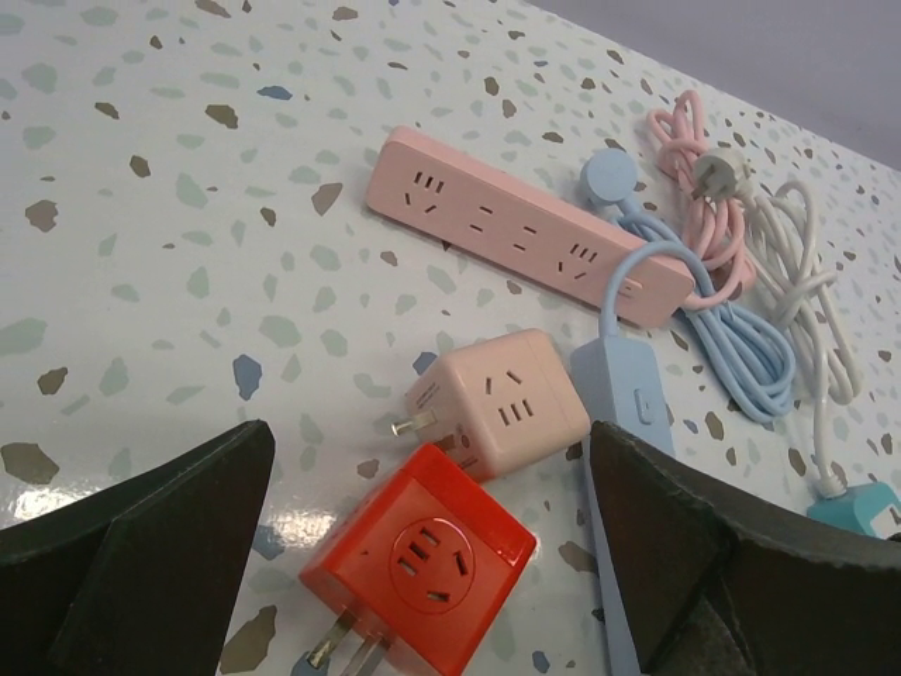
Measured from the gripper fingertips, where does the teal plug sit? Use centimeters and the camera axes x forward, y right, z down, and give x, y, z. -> (18.2, 25.4, 7.4)
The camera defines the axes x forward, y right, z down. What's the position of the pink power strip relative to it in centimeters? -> (31.4, 3.9, -6.2)
